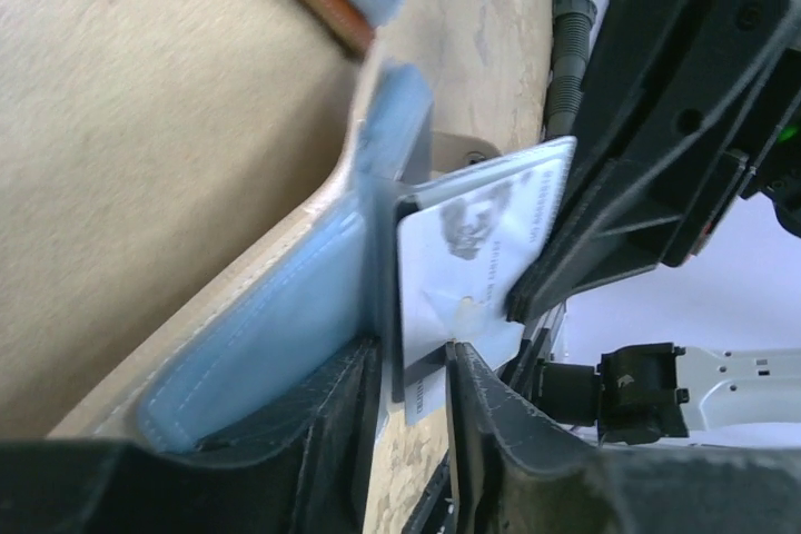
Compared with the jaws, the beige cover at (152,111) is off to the left.
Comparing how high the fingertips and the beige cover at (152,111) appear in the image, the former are lower.
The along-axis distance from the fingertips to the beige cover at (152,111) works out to 0.016 m.
